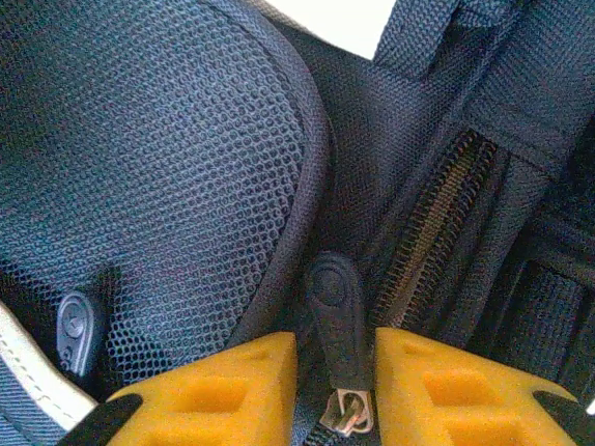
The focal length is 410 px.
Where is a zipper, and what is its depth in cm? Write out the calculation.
Position in the image: (434, 223)
Edges: (407, 222), (455, 243)
Size in pixels = sqrt((455 - 407)^2 + (243 - 222)^2) = 52 px
Actual size ≈ 1.2 cm
Distance from the camera = focal length * actual size / size in pixels = 410 * 1.2 / 52 = 9.5 cm
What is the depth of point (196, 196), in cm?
9.0
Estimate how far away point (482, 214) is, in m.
0.093
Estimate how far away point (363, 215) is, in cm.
9.5
